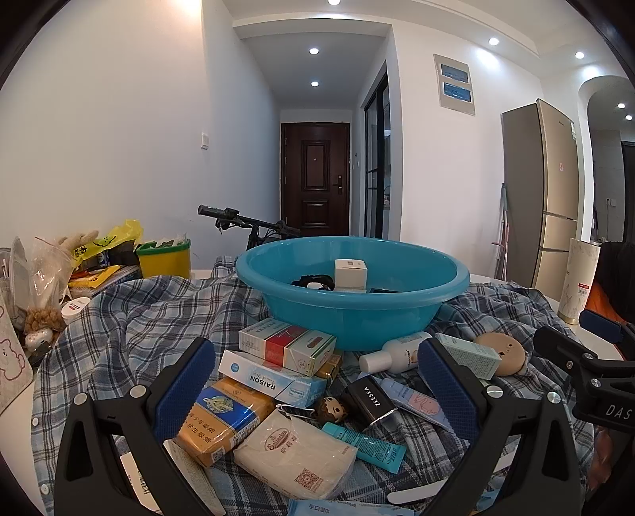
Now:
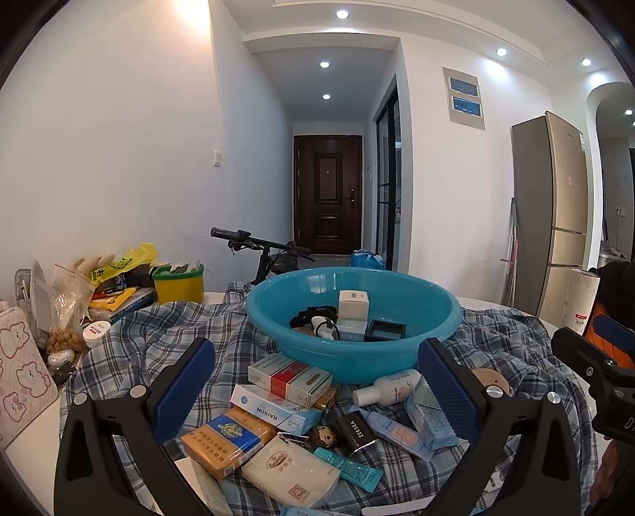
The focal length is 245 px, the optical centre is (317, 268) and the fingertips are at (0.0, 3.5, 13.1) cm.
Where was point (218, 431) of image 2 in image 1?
[203, 406]
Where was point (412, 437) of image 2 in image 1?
[433, 405]
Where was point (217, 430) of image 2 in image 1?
[203, 404]
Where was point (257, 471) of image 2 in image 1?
[254, 455]
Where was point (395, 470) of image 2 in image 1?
[419, 445]
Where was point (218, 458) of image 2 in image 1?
[203, 438]
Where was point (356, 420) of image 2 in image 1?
[369, 386]
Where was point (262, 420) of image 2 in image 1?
[257, 391]
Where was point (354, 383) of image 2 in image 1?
[359, 350]
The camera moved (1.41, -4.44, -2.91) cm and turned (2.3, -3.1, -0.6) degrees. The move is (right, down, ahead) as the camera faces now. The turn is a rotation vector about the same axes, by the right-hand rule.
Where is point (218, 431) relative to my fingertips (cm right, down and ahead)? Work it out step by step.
In image 1: (203, 406)
Lens distortion: too large to triangulate
Estimated depth ≈ 18.0 cm
Right of the camera ≈ -9.4 cm
Down from the camera ≈ 15.5 cm
Offset = (right, down, depth) − fingertips = (-9.4, 15.5, 18.0) − (0.0, 3.5, 13.1) = (-9.4, 12.0, 4.9) cm
Between the fingers? no
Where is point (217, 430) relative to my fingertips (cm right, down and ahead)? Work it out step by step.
In image 1: (203, 404)
Lens distortion: too large to triangulate
Estimated depth ≈ 18.2 cm
Right of the camera ≈ -9.5 cm
Down from the camera ≈ 15.5 cm
Offset = (right, down, depth) − fingertips = (-9.5, 15.5, 18.2) − (0.0, 3.5, 13.1) = (-9.5, 12.0, 5.1) cm
Between the fingers? no
